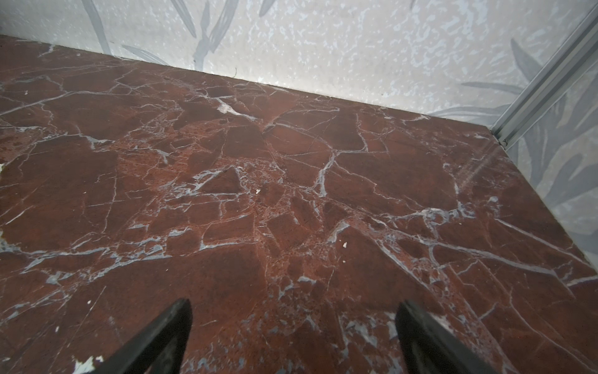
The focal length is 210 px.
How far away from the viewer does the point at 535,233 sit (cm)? I'd estimate 22.9 cm.
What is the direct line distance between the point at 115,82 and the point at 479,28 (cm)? It comes to 58.0 cm.
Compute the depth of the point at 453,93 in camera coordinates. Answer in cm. Depth: 38.4 cm.
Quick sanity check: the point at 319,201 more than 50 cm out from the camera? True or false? false
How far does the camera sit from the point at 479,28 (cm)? Somewhere near 32.2 cm.
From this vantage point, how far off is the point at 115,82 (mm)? Roughly 343 mm from the viewpoint.
